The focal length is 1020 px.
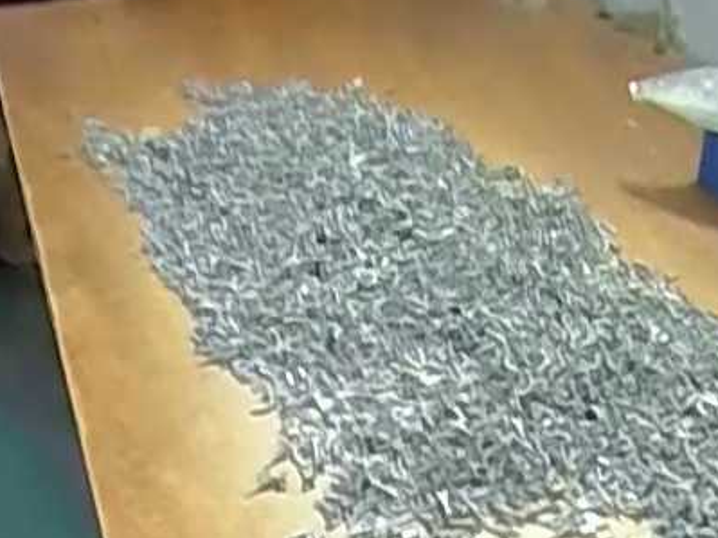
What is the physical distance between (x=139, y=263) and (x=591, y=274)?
418 millimetres

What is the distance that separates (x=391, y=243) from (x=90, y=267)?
0.30 metres

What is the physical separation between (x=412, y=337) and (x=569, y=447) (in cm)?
17.2

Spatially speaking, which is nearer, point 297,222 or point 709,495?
point 709,495

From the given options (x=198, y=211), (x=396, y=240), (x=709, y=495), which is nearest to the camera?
(x=709, y=495)

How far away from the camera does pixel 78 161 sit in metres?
1.20

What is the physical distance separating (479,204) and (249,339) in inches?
10.25

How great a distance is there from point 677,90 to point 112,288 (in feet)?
1.79

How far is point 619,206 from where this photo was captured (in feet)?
3.14

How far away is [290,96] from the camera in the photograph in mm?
1256

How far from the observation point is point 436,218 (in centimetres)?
92.8

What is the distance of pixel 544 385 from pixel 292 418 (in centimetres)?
18.8

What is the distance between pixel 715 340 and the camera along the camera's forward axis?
31.08 inches

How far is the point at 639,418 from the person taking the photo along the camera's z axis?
719mm

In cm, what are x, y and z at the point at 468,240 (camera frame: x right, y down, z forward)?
(9.8, -2.6, 90.4)

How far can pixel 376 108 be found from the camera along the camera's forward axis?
3.796ft

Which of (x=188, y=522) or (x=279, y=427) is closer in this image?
(x=188, y=522)

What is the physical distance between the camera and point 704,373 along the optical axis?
29.57 inches

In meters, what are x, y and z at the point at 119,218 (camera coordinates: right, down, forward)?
(-0.243, -0.051, 1.063)

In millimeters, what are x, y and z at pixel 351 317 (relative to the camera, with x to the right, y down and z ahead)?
(-6, 40, 844)

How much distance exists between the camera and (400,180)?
99.0 cm

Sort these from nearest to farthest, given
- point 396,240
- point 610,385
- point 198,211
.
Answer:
point 610,385 < point 396,240 < point 198,211
